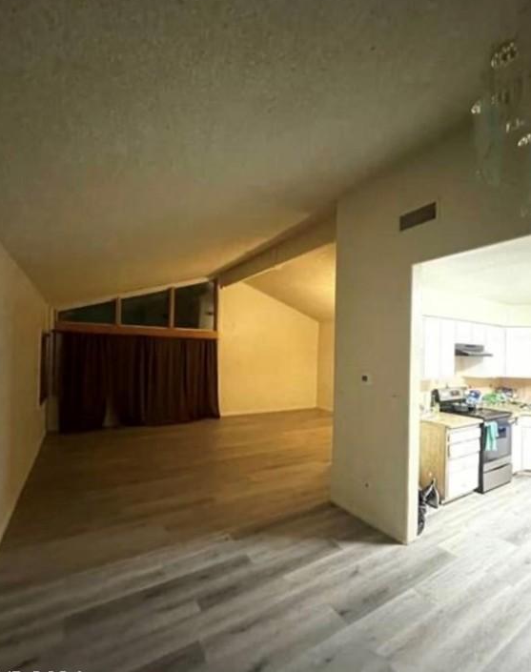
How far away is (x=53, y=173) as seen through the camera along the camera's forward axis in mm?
1643

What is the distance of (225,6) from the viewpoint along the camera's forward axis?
958mm

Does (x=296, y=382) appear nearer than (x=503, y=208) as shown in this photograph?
No

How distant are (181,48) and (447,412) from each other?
4.34 m

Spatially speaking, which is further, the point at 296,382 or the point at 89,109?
the point at 296,382

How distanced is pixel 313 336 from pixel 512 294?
5.23 metres

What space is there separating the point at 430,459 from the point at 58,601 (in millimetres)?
3363

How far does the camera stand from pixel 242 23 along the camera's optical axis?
1026mm

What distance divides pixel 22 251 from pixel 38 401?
3.05m

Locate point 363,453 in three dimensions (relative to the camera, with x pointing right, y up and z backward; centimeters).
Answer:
(89, -106, -309)

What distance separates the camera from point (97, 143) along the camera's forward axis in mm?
1471

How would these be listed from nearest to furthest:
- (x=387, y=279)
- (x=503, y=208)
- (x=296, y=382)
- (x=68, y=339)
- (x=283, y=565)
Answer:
(x=503, y=208) < (x=283, y=565) < (x=387, y=279) < (x=68, y=339) < (x=296, y=382)

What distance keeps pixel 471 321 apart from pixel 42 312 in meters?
6.13

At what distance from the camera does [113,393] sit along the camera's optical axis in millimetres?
6654

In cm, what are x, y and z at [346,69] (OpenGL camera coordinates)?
(33, 110, -136)

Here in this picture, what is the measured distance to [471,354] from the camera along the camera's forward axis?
430 cm

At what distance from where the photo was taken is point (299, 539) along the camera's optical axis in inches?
109

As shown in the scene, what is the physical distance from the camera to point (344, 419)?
3323 mm

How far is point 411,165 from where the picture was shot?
8.67 ft

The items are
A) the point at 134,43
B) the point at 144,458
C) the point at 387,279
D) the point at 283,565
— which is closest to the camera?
the point at 134,43

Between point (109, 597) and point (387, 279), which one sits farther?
point (387, 279)

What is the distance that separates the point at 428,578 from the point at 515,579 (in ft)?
1.94

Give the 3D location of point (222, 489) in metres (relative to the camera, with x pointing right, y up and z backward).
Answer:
(-0.47, -1.68, -3.75)
